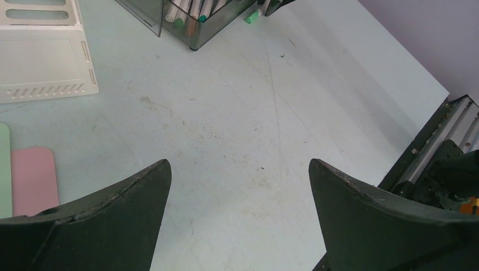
Q1. Distance of the pink sheet at <34, 178> from the gripper fingertips, in millimetres?
A1. 192 millimeters

